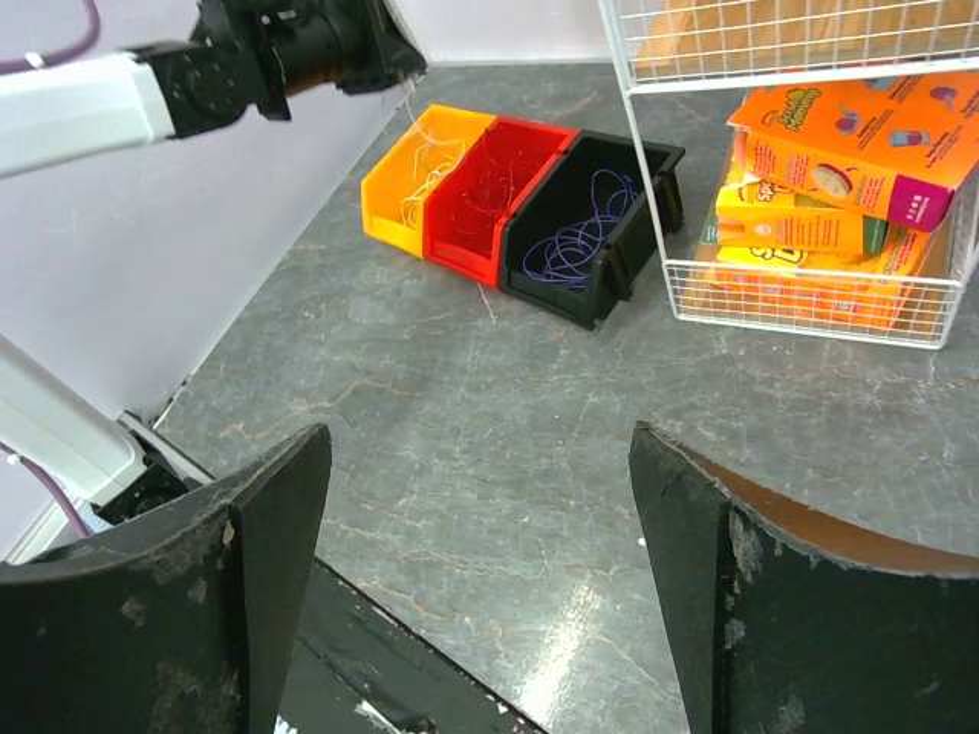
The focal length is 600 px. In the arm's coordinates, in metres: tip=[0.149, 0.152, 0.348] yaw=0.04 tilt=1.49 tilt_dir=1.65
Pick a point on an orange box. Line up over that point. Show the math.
Orange box: pixel (884, 149)
Where the gripper would land: (688, 649)
Gap right in the picture ≈ 0.196 m
Gap up in the picture ≈ 0.255 m
Picture right, in the arm's axes = (cos(yaw), sin(yaw)) = (cos(0.04), sin(0.04)) = (0.999, 0.040)
Picture up, in the arm's axes = (-sin(yaw), cos(yaw)) = (-0.040, 0.999)
Move = gap right × picture right + gap up × picture up = 0.196 × (0.999, 0.040) + 0.255 × (-0.040, 0.999) = (0.186, 0.263) m
Target = tip + move = (0.149, 0.152) + (0.186, 0.263) = (0.335, 0.415) m
Distance to move = √(0.186² + 0.263²) = 0.322 m
Lined up already (within 0.02 m)? 0.322 ≥ 0.02, so no
